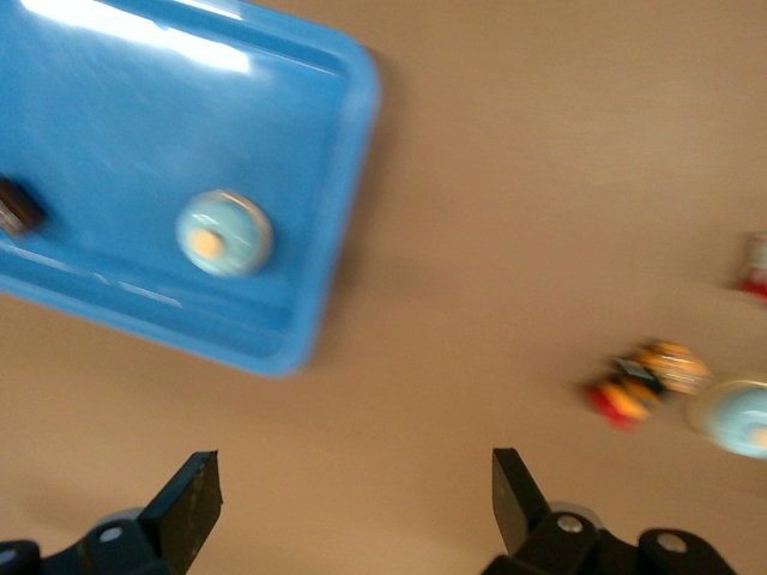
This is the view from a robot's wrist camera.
Give the coordinates of the bell relative to where the fingertips meet when the gripper is closed, in centimeters, camera axes x right, y up, z backward. -> -10.7, 10.1, -17.5
Estimate the orange-red button's position minus the fingertip point, component-wise along the camera axes x right, y up, z backward, in centimeters. -> 20.8, -1.2, -19.0
